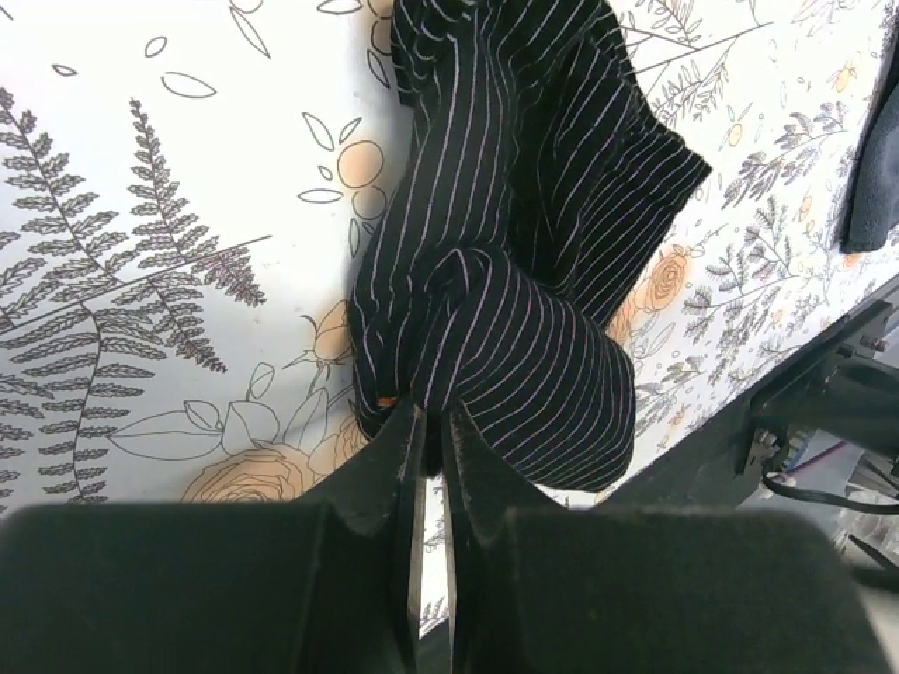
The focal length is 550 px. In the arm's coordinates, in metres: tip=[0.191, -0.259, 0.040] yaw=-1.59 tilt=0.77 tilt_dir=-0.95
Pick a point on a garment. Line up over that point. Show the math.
Garment: pixel (544, 186)
Spot straight below the gripper: (387, 376)
Error right in the image ≈ 0.034 m
Error up in the image ≈ 0.056 m
Image right, in the arm's axes = (cos(yaw), sin(yaw)) = (cos(-1.59), sin(-1.59)) = (-0.019, -1.000)
Image up, in the arm's axes = (-sin(yaw), cos(yaw)) = (1.000, -0.019)
Move = error right · image right + error up · image up = 0.034 · (-0.019, -1.000) + 0.056 · (1.000, -0.019) = (0.055, -0.035) m
Goal = tip + move = (0.191, -0.259) + (0.055, -0.035) = (0.246, -0.294) m
Length of the move = √(0.055² + (-0.035)²) = 0.065 m
Lined up before the move (within 0.02 m)? 0.065 ≥ 0.02, so no
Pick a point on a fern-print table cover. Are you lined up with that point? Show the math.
Fern-print table cover: pixel (204, 153)
Spot straight below the gripper: (387, 376)
Error right in the image ≈ -0.042 m
Error up in the image ≈ 0.067 m
Image right, in the arm's axes = (cos(yaw), sin(yaw)) = (cos(-1.59), sin(-1.59)) = (-0.019, -1.000)
Image up, in the arm's axes = (-sin(yaw), cos(yaw)) = (1.000, -0.019)
Move = error right · image right + error up · image up = -0.042 · (-0.019, -1.000) + 0.067 · (1.000, -0.019) = (0.068, 0.041) m
Goal = tip + move = (0.191, -0.259) + (0.068, 0.041) = (0.259, -0.218) m
Length of the move = √(0.068² + 0.041²) = 0.079 m
Lined up (within 0.02 m)? 0.079 ≥ 0.02, so no
